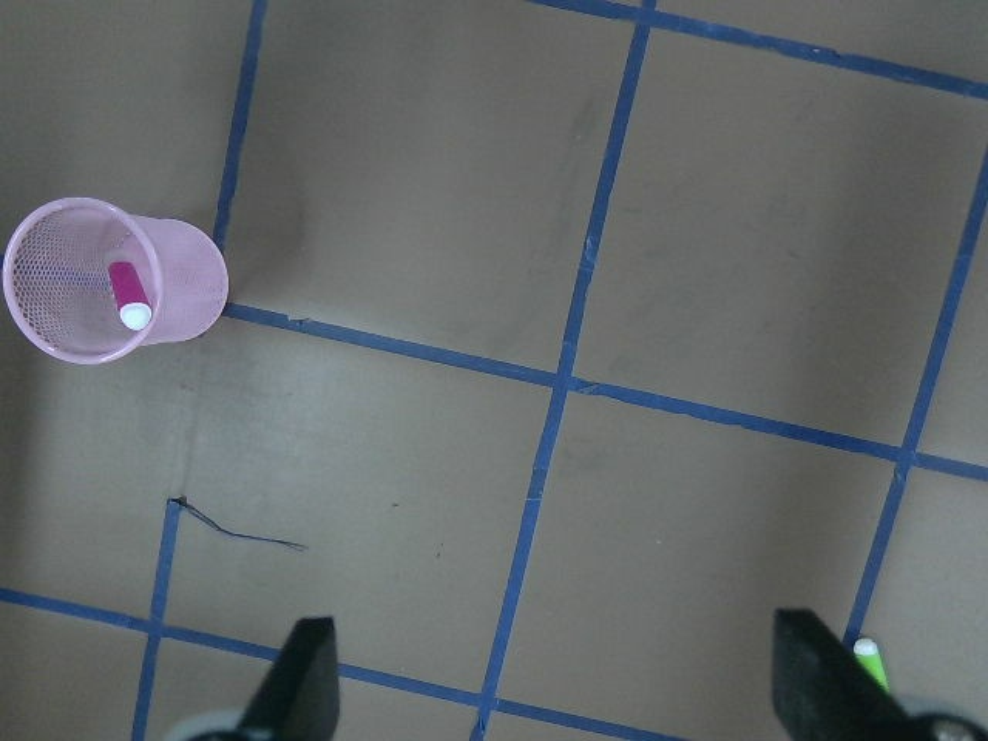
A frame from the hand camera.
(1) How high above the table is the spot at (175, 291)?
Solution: 7.8 cm
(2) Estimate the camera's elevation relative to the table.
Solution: 48.2 cm
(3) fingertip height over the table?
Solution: 33.0 cm
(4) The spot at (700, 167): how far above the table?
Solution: 0.0 cm
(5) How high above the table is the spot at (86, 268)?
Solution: 3.0 cm
